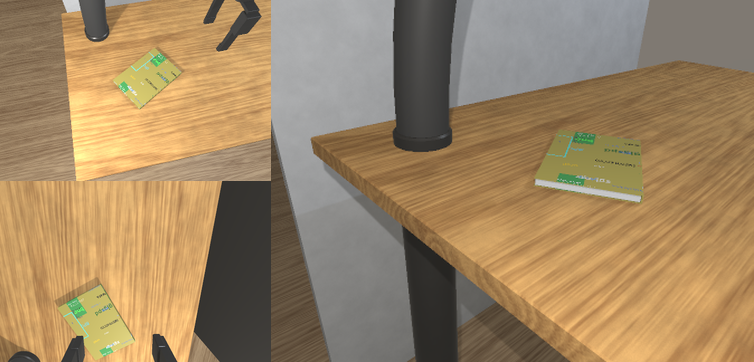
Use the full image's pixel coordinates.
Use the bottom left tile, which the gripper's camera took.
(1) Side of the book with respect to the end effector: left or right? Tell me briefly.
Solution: For alignment with the book, the direction of travel is left.
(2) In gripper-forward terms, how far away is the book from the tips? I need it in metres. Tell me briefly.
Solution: For the fingertips to be even with the book, the arm must advance 0.246m.
